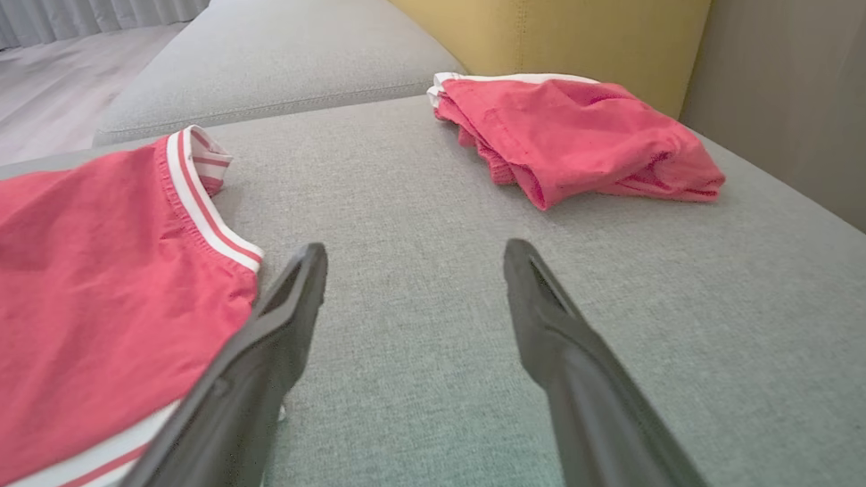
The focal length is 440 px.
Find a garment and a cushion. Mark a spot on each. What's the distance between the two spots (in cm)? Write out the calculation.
Garment: pixel (569, 136), depth ~ 28.6 cm
Cushion: pixel (299, 43), depth ~ 72.4 cm
Gap in the image plane ~ 37.3 cm
Depth gap = 72.4 - 28.6 = 43.8 cm
Straight-line distance = sqrt(gap in the image plane**2 + depth gap**2) = sqrt(37.3**2 + 43.8**2) = 57.5 cm
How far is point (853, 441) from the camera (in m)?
0.150
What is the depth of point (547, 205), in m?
0.250
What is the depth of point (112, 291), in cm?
20.8
